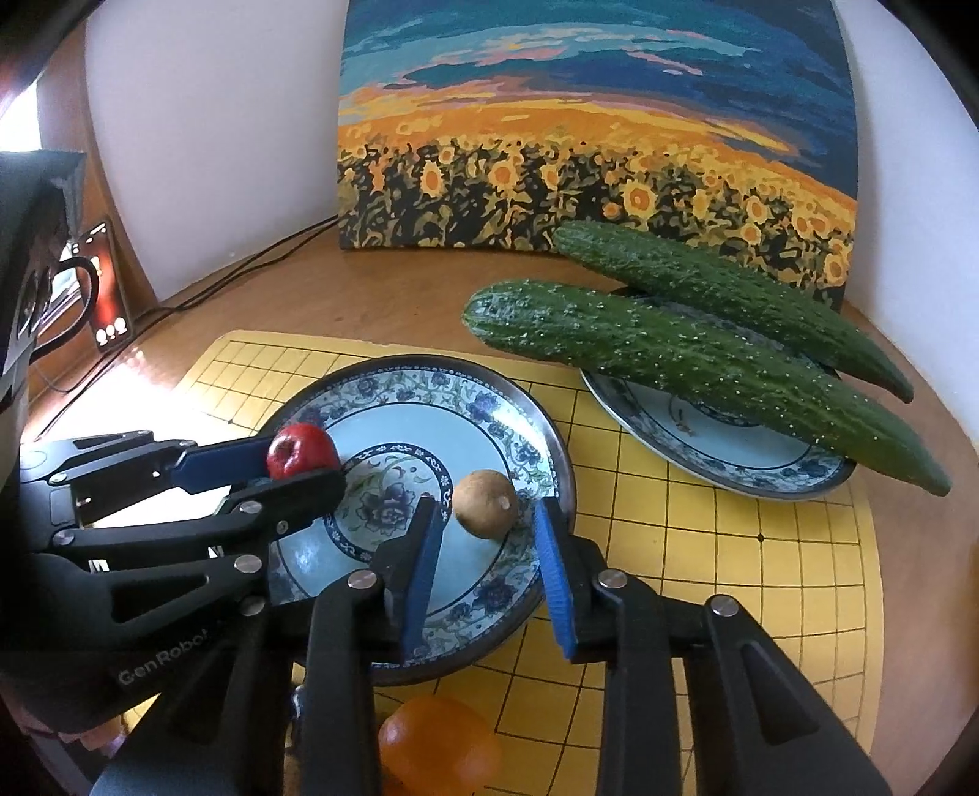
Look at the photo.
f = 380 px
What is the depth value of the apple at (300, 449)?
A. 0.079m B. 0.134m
B. 0.134m
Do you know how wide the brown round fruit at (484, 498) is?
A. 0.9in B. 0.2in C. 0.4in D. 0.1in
A. 0.9in
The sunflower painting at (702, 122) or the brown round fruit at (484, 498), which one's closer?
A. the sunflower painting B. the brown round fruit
B. the brown round fruit
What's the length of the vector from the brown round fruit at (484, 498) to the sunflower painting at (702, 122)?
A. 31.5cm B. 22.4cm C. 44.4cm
A. 31.5cm
